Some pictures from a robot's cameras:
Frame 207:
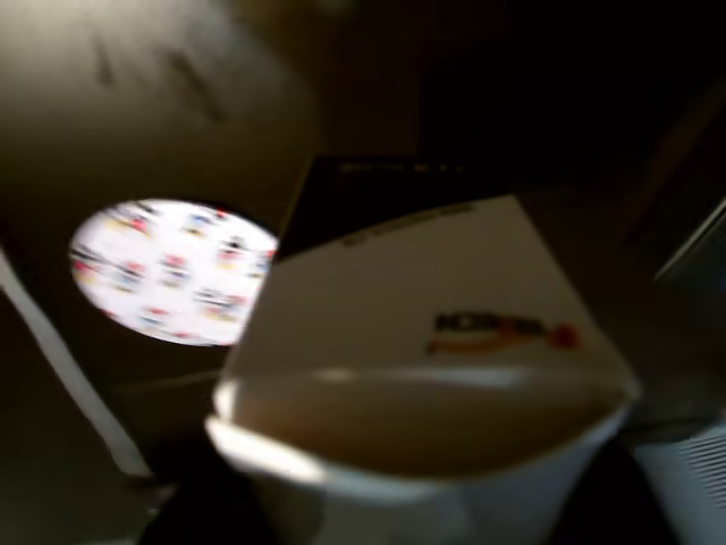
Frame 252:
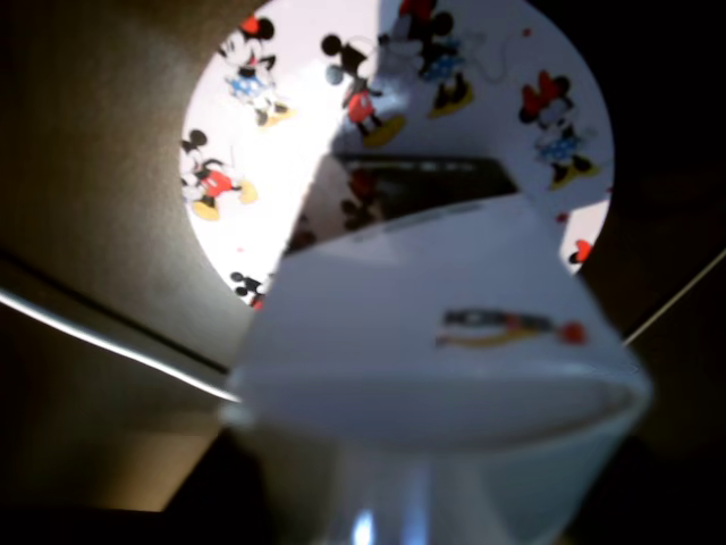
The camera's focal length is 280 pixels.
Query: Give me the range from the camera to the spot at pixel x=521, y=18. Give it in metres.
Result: 0.084
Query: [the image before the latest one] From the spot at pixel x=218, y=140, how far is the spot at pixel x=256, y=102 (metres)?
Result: 0.032
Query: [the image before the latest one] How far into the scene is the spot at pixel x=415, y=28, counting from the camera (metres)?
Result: 0.141
